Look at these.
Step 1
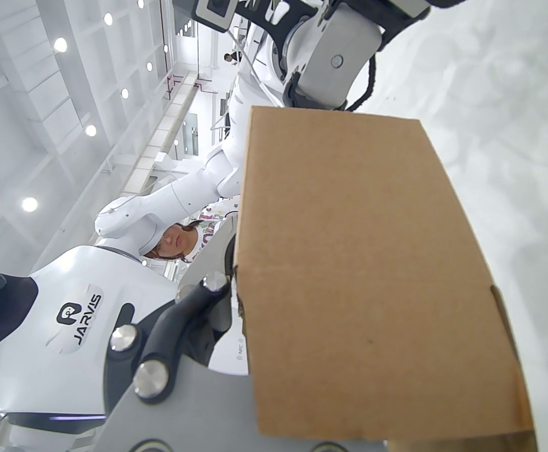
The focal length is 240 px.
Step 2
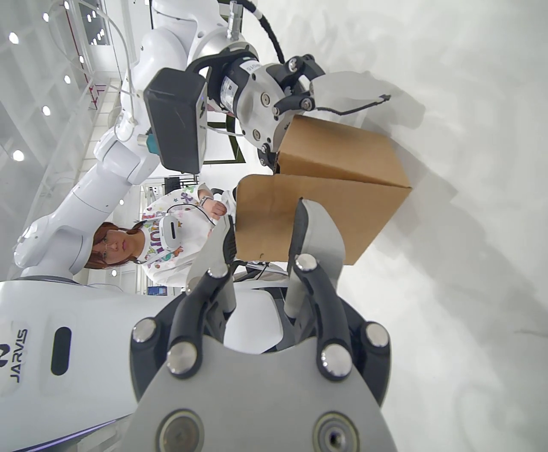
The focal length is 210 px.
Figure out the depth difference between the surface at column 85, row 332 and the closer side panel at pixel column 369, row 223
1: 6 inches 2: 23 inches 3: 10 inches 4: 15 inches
1
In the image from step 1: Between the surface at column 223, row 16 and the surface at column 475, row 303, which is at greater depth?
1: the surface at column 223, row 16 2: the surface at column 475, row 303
1
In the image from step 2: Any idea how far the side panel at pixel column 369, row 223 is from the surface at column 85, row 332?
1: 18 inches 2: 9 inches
1
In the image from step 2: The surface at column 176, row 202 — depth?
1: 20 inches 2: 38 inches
2
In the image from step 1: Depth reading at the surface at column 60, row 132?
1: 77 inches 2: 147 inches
2
